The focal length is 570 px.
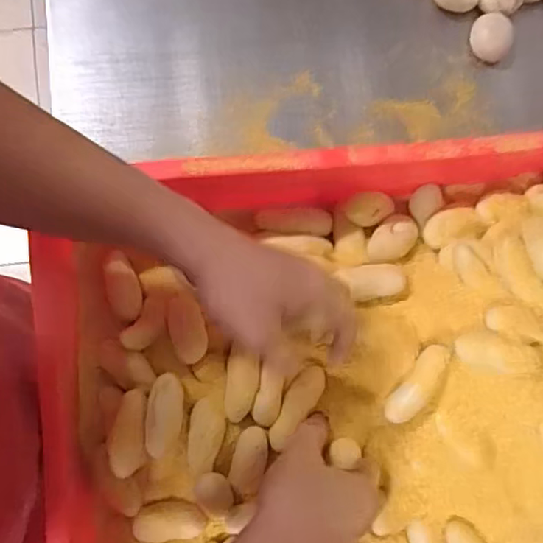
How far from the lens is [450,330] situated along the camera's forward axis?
0.49 metres

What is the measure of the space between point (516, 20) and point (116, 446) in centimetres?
59.2

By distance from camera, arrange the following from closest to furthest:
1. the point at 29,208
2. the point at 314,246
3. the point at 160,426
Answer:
the point at 29,208 → the point at 160,426 → the point at 314,246

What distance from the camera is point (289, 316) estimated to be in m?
0.41

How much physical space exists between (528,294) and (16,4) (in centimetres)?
148.2

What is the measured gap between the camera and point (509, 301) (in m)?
0.48

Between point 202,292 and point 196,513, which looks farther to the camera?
point 196,513

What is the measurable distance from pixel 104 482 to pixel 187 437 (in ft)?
0.28

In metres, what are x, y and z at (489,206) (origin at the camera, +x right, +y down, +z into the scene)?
(0.199, -0.058, 0.526)

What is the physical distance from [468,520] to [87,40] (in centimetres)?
58.5

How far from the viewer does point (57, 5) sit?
0.60 meters

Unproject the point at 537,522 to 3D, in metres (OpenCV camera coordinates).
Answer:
(0.214, 0.202, 0.449)

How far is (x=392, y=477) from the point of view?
49.3 centimetres

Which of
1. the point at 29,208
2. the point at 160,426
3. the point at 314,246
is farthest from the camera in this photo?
the point at 314,246

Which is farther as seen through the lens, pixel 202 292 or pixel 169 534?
pixel 169 534

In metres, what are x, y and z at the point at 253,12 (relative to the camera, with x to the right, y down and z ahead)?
(-0.019, -0.273, 0.617)

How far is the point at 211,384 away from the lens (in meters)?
0.49

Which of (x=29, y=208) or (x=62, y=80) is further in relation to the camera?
(x=62, y=80)

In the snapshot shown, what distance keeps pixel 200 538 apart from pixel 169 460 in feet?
0.25

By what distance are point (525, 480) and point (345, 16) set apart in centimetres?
49.4

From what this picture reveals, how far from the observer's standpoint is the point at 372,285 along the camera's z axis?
50.8 centimetres

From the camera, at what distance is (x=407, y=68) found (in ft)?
1.99

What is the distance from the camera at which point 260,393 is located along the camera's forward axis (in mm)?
485
